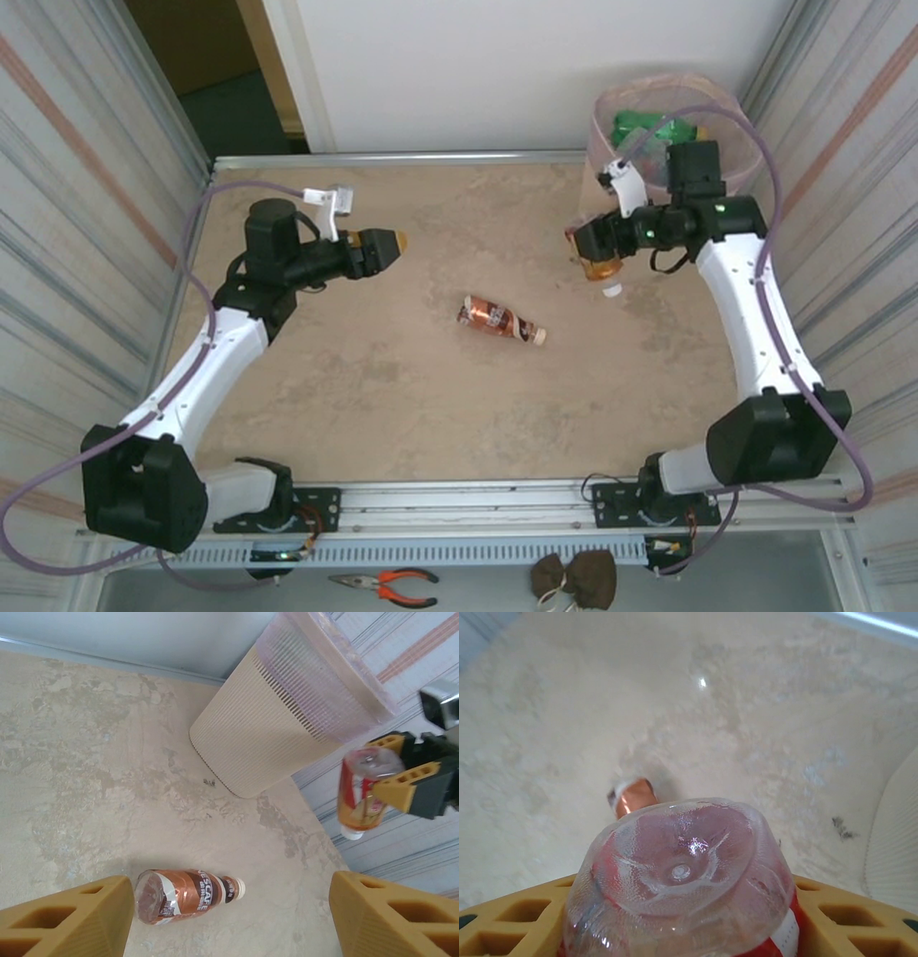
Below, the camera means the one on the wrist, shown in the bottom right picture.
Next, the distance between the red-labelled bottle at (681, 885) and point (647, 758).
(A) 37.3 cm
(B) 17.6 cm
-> (A)
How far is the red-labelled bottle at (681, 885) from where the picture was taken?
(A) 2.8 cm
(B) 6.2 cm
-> (B)
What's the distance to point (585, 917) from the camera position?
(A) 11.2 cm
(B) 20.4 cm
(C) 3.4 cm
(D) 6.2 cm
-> (D)
